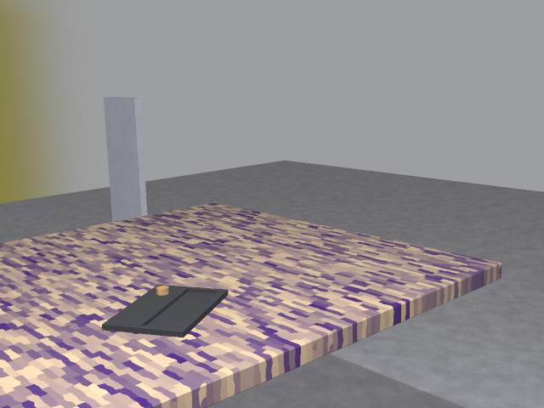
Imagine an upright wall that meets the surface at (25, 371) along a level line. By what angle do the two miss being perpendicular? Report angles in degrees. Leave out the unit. 0
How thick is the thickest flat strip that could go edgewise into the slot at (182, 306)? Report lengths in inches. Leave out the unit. 2.0
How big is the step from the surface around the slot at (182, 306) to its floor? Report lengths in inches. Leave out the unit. 0.2
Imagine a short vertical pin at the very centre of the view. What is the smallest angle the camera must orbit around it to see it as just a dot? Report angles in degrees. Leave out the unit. 78
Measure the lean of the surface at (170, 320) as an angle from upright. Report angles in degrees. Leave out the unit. 90
